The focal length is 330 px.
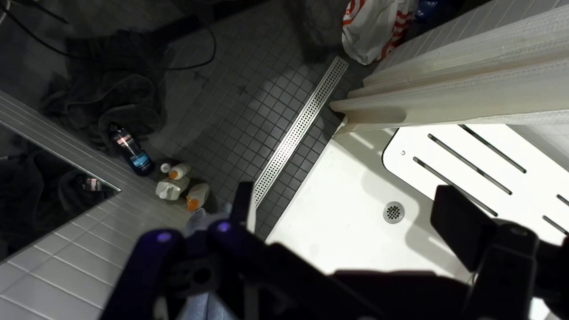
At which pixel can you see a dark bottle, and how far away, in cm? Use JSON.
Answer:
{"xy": [133, 151], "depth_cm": 136.6}

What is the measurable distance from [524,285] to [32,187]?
61.74 inches

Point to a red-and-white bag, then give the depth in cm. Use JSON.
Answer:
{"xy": [369, 31], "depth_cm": 141.3}

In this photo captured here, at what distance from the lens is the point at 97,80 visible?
1314 millimetres

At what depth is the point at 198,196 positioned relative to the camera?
1.317 meters

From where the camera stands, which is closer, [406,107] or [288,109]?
[406,107]

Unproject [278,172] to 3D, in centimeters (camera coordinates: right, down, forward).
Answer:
(-2.8, 6.0, 154.3)

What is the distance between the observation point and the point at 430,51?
1.007 m

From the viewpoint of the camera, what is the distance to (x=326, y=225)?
1.615 metres

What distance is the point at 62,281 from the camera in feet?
1.942

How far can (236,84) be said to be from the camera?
1465mm

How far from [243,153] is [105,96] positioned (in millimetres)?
609

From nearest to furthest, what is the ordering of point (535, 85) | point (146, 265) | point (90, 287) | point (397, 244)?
point (146, 265) < point (535, 85) < point (90, 287) < point (397, 244)

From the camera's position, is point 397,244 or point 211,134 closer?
point 211,134

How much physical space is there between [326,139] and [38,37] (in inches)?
51.98

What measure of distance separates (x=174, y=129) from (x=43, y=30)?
67.5cm

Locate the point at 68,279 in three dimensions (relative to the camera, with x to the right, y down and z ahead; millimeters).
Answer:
(-401, 222, 606)

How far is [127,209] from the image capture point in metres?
1.038

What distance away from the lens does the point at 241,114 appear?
148.6cm
